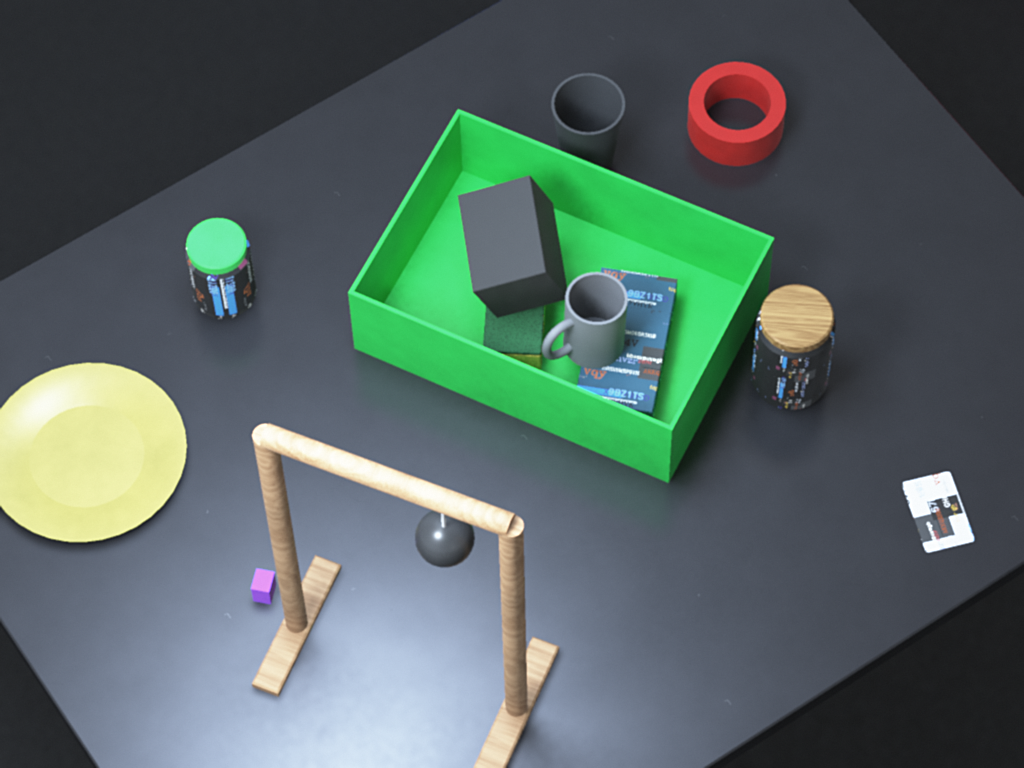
Prompt: Could you check if the cup @ column 588, row 117 is closer to the camera than 2 meters?
Response: no

Prompt: What's the spatial distance between the jar @ column 220, row 268 and the spot at pixel column 74, row 95 in m?
Response: 1.17

Prompt: Find the distance between the jar @ column 220, row 268 and the camera. I need it in m.
Response: 3.53

Prompt: How far back from the lens is the spot at pixel column 74, row 95 in m?
Response: 4.63

Prompt: Tell me the distance from the viewpoint to the box @ column 512, row 246. I need it in m.
Response: 3.50

Prompt: Check whether the distance from the camera to the spot at pixel column 508, row 673 is below 2.1 meters.
Response: no

